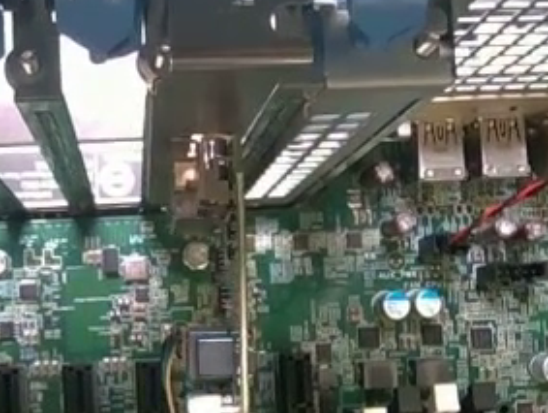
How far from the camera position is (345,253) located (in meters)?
0.23

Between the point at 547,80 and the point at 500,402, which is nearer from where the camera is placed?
the point at 547,80

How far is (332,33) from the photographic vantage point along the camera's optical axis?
12.2cm

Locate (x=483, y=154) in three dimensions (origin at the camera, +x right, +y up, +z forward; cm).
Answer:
(5.7, 1.4, 22.6)

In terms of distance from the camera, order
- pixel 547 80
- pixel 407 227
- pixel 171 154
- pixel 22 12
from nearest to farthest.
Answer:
pixel 22 12, pixel 171 154, pixel 547 80, pixel 407 227

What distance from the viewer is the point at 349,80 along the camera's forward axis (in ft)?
0.41

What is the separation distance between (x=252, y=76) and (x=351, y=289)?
12.0 cm

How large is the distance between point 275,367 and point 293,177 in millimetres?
61

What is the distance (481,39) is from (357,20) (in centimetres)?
6.3

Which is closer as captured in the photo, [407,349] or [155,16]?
[155,16]

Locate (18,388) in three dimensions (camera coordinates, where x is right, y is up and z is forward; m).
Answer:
(-0.071, -0.051, 0.202)

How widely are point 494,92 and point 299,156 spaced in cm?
6.6

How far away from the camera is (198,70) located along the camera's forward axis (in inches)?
4.58

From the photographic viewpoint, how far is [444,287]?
23.4 cm

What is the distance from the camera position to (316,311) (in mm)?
226

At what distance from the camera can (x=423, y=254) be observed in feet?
0.76

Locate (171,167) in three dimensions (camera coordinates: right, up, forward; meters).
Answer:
(-0.023, 0.008, 0.170)

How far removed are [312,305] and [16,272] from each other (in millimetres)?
87

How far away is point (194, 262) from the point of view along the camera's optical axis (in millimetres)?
221

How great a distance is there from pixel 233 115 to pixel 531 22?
66 mm

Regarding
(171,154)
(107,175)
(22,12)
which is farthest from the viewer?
(107,175)

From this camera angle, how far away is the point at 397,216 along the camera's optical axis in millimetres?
226

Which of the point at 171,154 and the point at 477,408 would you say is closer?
the point at 171,154
